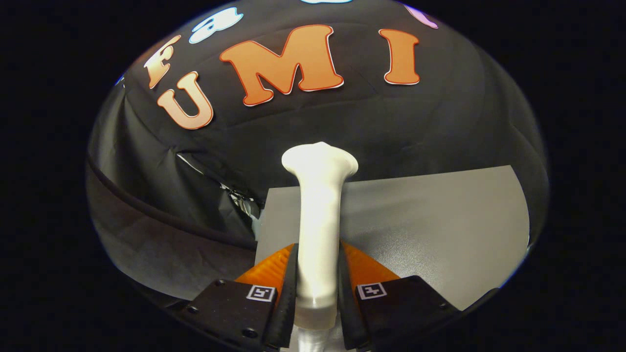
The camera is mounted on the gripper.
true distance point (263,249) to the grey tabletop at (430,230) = 9.1 inches
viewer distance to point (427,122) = 24.1 inches
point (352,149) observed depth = 30.2 inches
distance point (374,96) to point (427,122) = 13.6 inches
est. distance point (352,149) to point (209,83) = 29.0 inches
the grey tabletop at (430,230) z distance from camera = 6.3 inches
